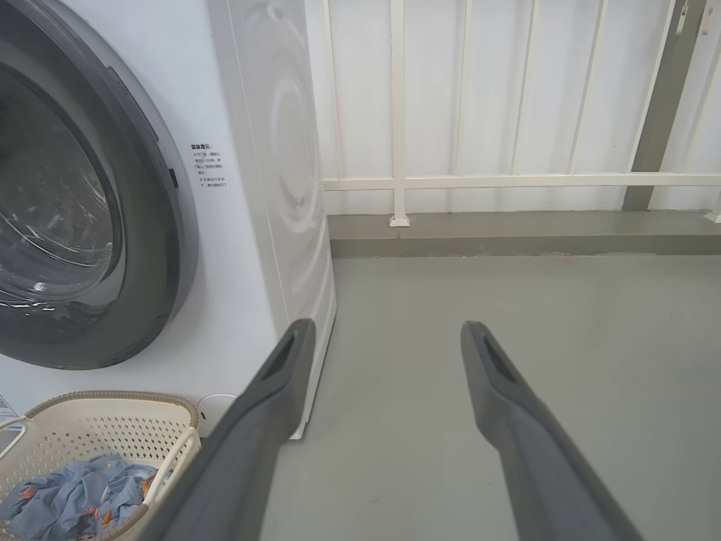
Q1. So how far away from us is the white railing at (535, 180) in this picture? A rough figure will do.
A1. 1158mm.

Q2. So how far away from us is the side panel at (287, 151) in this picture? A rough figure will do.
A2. 545mm.

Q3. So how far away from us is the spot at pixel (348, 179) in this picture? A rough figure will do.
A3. 1241mm.

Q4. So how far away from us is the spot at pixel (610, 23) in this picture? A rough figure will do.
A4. 998mm.

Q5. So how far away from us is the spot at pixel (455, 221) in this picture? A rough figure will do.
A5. 1319mm.

